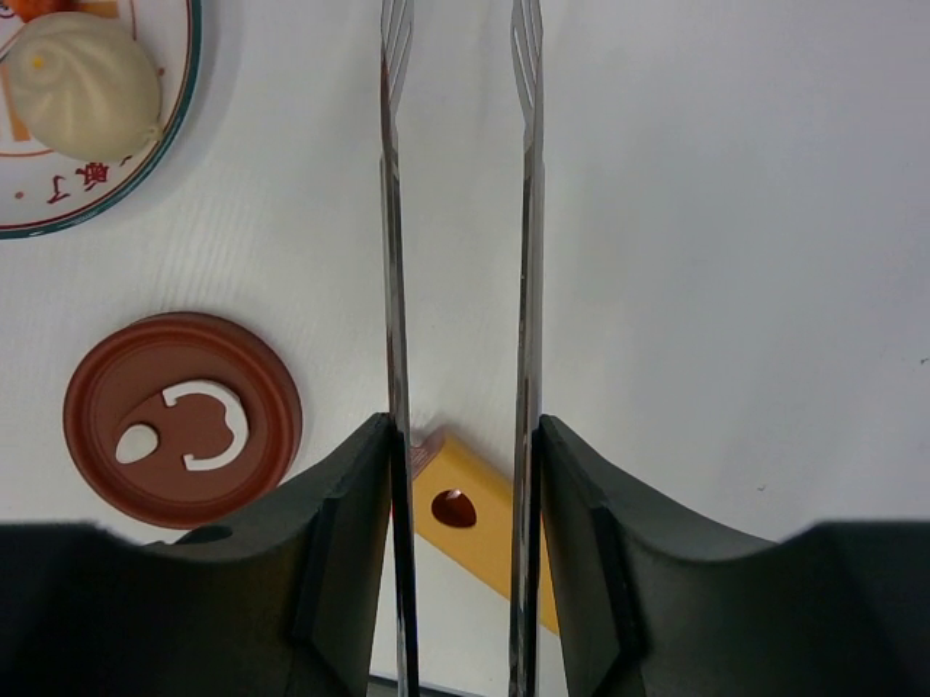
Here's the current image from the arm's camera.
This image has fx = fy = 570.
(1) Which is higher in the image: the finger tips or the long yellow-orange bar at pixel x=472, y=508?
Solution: the finger tips
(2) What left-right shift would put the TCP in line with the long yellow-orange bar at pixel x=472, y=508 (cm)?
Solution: right 0.3
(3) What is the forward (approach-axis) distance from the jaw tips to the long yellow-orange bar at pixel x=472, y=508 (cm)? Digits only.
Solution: 5.2
